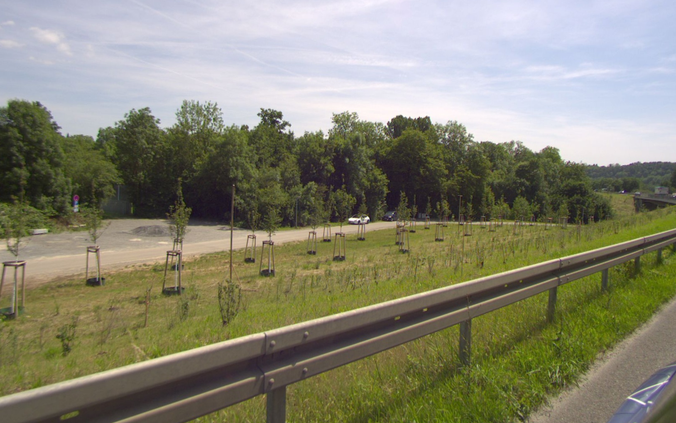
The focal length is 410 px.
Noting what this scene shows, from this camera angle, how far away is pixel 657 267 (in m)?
8.43

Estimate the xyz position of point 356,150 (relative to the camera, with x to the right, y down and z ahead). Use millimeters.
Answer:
(2968, -9531, 66823)

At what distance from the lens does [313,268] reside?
23.9 meters

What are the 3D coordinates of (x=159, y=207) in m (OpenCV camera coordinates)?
(-26.23, -0.56, 59.03)

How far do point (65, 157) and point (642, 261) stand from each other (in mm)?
53808

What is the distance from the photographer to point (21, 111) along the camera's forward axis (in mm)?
39278

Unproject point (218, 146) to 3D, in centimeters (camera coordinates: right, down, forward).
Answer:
(-1636, -861, 5510)

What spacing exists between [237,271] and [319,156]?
39768mm

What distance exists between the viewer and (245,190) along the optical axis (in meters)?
49.2

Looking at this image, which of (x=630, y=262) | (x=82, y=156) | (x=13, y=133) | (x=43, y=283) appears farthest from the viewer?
(x=82, y=156)

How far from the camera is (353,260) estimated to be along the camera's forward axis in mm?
26436

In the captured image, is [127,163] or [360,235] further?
[127,163]

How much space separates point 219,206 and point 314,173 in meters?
14.5

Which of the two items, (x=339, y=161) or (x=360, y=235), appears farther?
(x=339, y=161)

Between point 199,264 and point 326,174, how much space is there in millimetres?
38672

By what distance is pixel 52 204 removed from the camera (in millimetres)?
41224

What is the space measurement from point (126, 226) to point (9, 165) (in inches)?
506

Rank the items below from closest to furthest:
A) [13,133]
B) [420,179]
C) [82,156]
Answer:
[13,133], [82,156], [420,179]

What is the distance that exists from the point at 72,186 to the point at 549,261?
165 ft

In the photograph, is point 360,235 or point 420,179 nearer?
point 360,235

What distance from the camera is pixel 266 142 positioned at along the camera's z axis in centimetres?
6451

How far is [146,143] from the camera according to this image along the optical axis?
5605cm

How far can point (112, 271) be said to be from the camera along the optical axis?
23869 mm
